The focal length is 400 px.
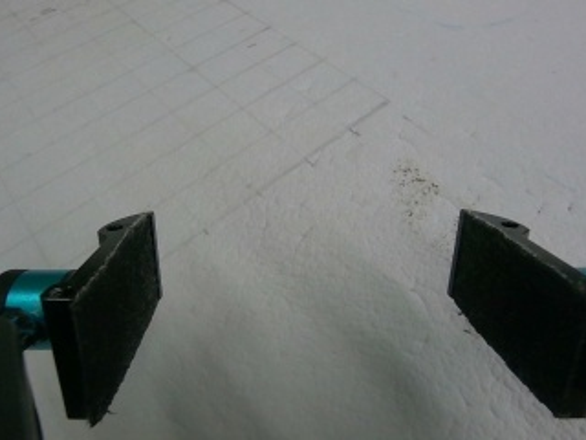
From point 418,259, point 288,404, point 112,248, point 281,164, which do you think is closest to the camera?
point 112,248

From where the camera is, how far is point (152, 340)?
115mm

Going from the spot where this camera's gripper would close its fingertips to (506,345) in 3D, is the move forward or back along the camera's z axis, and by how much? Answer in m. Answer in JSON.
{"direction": "back", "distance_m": 0.030}

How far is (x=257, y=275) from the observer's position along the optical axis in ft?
0.41

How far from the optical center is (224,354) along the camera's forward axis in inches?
4.43

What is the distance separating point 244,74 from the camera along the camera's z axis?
7.21 inches

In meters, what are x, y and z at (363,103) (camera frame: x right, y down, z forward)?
(0.029, -0.049, 0.171)

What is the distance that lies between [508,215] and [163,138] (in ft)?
0.43

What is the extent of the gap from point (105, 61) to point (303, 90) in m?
0.10

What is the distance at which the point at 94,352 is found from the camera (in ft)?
0.21

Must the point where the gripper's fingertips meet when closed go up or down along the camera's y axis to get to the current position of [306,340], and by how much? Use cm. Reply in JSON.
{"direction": "down", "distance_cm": 2.8}

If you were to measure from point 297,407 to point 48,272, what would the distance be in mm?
70

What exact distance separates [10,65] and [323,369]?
0.686 feet

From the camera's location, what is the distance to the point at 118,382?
0.240 ft

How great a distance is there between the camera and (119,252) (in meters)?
0.08

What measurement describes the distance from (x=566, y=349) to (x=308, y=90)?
0.14 metres

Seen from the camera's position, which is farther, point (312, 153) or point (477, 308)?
point (312, 153)

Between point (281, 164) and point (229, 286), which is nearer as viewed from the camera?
point (229, 286)

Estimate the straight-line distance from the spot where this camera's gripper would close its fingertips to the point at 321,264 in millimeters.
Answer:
20

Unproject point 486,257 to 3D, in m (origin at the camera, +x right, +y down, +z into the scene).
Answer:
(0.041, 0.008, 0.088)

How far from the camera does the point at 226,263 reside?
0.423ft

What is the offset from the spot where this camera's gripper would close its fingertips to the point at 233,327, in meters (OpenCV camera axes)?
(-0.018, 0.025, 0.004)

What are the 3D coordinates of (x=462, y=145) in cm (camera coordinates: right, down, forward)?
(6.4, -2.8, 15.7)

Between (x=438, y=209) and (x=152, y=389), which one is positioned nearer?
(x=152, y=389)

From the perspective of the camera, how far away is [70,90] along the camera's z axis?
0.584 feet

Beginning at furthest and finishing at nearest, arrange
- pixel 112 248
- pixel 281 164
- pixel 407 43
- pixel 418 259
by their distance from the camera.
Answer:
pixel 407 43, pixel 281 164, pixel 418 259, pixel 112 248

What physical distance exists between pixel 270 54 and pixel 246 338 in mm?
137
